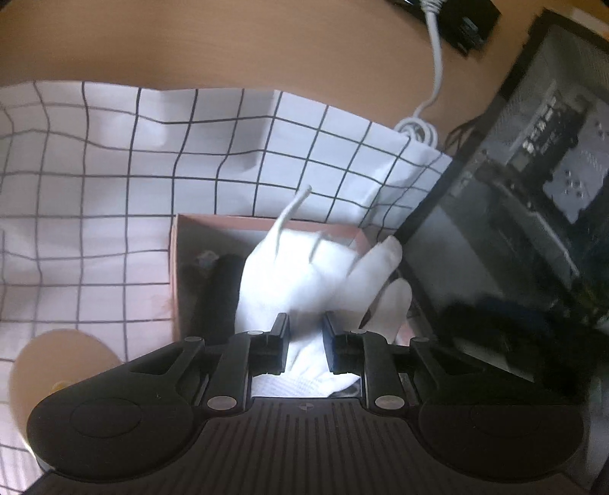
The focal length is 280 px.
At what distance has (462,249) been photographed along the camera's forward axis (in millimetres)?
284

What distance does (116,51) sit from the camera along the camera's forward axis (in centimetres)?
14.6

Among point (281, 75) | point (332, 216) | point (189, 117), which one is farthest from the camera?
point (332, 216)

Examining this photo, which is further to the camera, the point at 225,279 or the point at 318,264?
the point at 225,279

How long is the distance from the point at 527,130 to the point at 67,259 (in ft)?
1.516

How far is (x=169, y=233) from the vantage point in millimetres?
256

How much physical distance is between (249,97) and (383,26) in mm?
153

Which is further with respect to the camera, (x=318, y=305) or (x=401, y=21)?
(x=401, y=21)

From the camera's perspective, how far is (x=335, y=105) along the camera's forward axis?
264mm

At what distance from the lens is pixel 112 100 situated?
5.92 inches

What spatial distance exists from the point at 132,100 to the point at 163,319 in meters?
0.178

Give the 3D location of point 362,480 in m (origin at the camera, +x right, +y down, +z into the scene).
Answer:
(0.010, 0.041, 0.037)

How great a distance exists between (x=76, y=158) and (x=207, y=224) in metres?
0.142

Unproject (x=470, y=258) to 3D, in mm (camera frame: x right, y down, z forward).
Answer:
(180, 9, 275)

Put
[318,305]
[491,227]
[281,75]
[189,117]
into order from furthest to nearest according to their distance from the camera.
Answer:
[491,227] → [281,75] → [189,117] → [318,305]

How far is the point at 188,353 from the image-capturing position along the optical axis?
3.11 inches

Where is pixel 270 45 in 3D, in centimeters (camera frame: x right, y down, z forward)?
(-3.1, -17.8, 19.9)

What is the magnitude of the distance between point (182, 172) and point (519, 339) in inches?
14.90

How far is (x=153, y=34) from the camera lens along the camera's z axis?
0.152 meters

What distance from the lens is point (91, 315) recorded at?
189mm

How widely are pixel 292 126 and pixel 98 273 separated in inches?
9.24

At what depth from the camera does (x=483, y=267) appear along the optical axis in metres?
0.262

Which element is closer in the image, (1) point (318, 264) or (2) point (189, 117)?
(1) point (318, 264)
